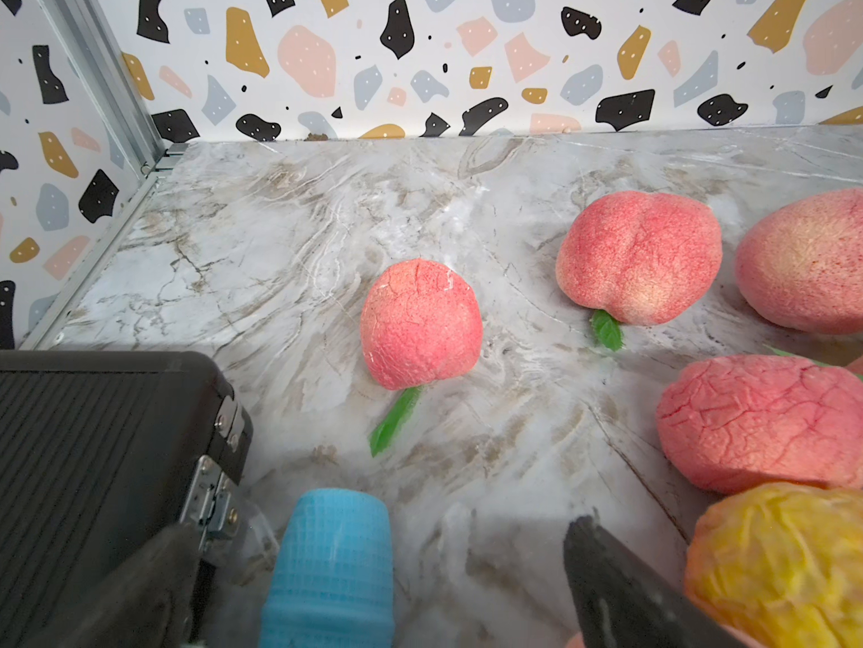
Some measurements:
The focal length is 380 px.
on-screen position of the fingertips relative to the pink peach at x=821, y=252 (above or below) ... below
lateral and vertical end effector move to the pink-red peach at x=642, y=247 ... right by 5.2in and up by 1.4in
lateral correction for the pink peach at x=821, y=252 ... right
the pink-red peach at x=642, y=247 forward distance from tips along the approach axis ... 4.8in
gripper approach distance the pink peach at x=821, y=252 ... 4.6in
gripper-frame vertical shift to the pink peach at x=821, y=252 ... up by 1.4in
